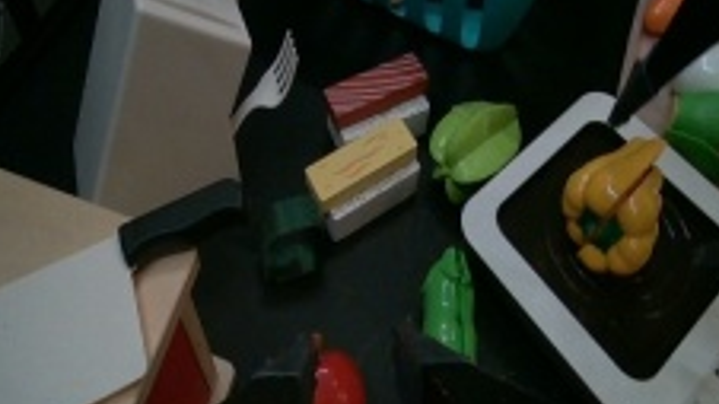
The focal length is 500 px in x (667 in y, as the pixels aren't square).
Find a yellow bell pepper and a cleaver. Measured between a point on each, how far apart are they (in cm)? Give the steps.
Yellow bell pepper: pixel (612, 208), depth ~ 30.3 cm
Cleaver: pixel (11, 361), depth ~ 19.4 cm
Difference across the image ~ 30.3 cm
Depth difference = 30.3 - 19.4 = 10.9 cm
Total distance = sqrt(difference across the image**2 + depth difference**2) = sqrt(30.3**2 + 10.9**2) = 32.2 cm
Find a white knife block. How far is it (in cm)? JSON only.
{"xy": [170, 52], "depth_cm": 26.9}
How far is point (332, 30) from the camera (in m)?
0.452
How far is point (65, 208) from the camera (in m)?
0.229
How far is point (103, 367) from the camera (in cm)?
19.2
